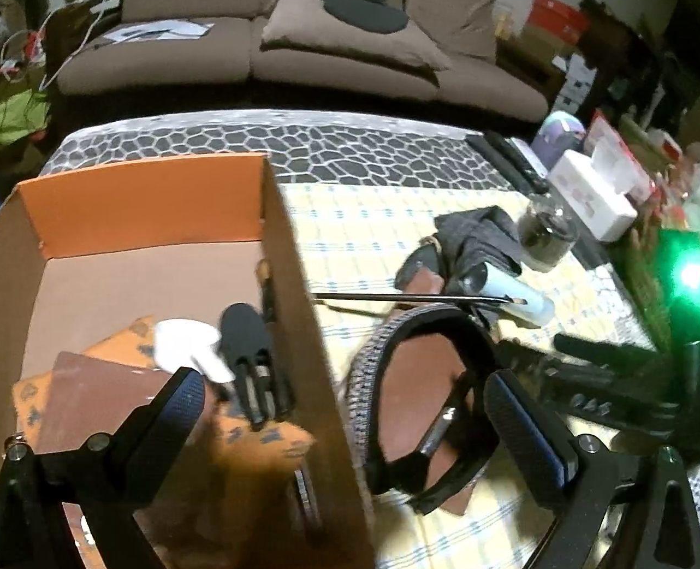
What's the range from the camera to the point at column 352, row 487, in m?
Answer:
The point at column 352, row 487 sits about 0.133 m away.
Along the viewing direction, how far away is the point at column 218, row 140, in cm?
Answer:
About 40.2 cm from the camera.
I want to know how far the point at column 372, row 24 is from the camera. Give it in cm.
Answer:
75.5 cm, roughly.
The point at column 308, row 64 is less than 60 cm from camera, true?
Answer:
No.
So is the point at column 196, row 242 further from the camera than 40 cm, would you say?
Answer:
No.
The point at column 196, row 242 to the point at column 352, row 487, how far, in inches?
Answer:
Best guess: 9.8 in.
